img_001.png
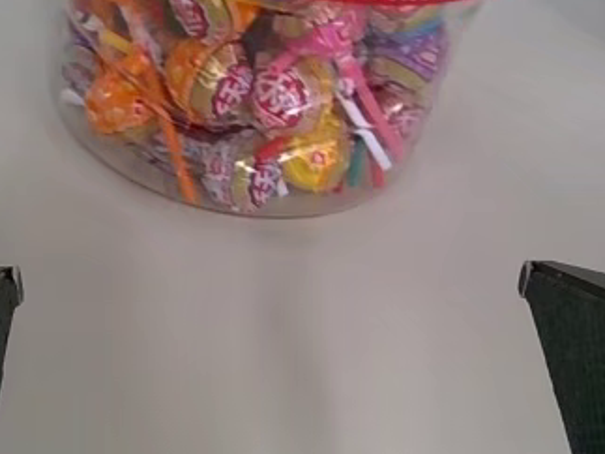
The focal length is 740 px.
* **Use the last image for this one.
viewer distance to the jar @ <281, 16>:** 7.8 inches
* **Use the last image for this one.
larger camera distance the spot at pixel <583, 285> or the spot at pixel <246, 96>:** the spot at pixel <246, 96>
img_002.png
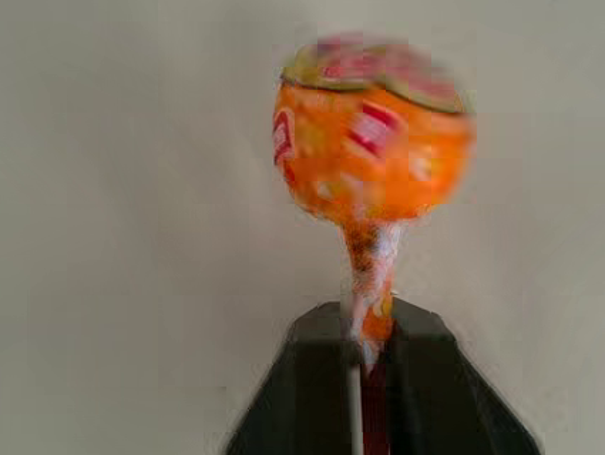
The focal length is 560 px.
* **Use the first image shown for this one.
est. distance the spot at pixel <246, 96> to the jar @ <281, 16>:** 1.2 inches
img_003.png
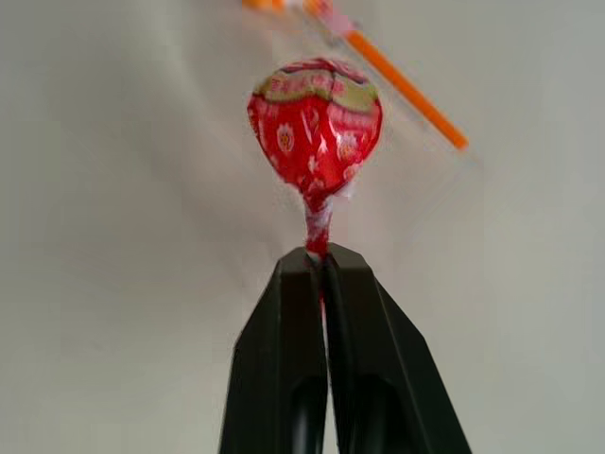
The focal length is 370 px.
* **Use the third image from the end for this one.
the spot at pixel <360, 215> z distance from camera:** 10.6 inches
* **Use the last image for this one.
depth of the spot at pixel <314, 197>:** 3.3 inches
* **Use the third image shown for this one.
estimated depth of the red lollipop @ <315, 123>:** 3.1 inches
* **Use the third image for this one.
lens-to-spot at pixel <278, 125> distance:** 3.2 inches
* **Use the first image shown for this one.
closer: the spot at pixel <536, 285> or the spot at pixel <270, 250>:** the spot at pixel <536, 285>
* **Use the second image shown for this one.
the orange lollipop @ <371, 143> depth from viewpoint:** 2.9 inches
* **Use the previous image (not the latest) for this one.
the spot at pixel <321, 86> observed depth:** 3.0 inches
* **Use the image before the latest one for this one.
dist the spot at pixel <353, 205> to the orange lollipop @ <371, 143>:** 0.3 inches
